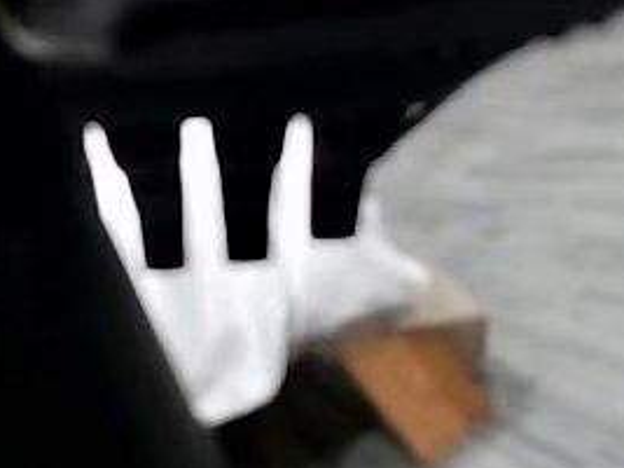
**What depth does the camera see point (293,281) at (inches)?**
~37 inches

**i need the depth for point (141,97)
(Unit: inches)**
~3 inches

**Find which of point (498,228) and point (386,146) lies farther from the camera.**
point (498,228)

**Could you figure out which of point (470,223) and point (592,382) is farther away?**
point (470,223)

